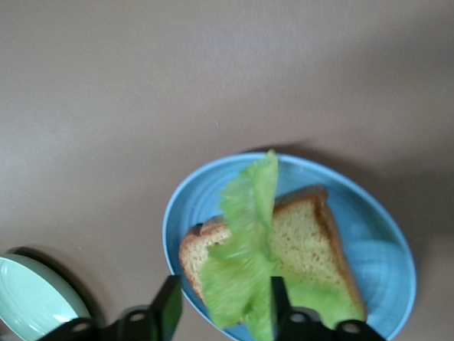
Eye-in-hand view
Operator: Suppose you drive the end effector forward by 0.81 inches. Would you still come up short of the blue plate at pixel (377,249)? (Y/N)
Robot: Y
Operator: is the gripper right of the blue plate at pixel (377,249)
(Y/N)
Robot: N
